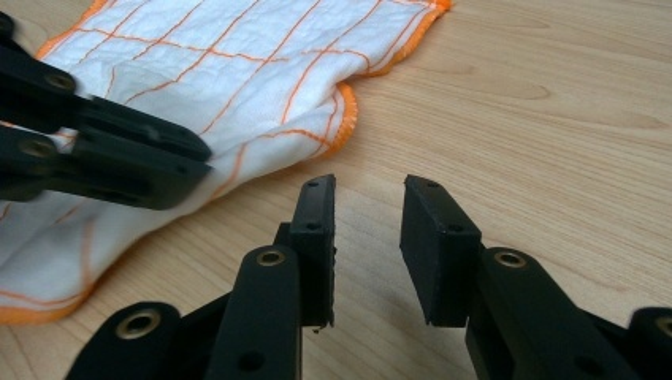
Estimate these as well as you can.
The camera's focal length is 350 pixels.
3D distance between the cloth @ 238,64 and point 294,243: 178 millimetres
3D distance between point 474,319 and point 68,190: 110 millimetres
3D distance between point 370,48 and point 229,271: 147 millimetres
